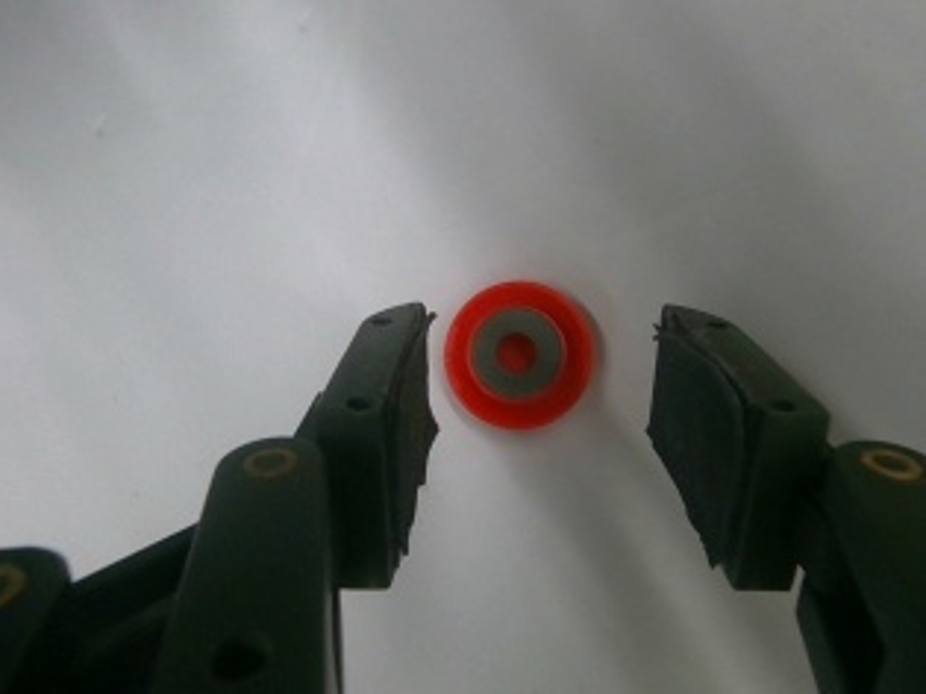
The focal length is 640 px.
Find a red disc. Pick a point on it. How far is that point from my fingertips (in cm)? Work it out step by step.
Where the fingertips would meet: at (542, 390), depth ~ 11.2 cm
Red disc: at (518, 336), depth ~ 12.7 cm
Forward = object depth - fingertip depth = 12.7 - 11.2 = 1.5 cm
Right of the fingertips ~ -0.4 cm
Down from the fingertips ~ -0.9 cm
Straight-line distance = sqrt(forward**2 + right**2 + down**2) = sqrt(1.5**2 + (-0.4)**2 + (-0.9)**2) = 1.8 cm
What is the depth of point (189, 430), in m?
0.142
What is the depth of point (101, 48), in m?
0.154
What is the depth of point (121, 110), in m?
0.151
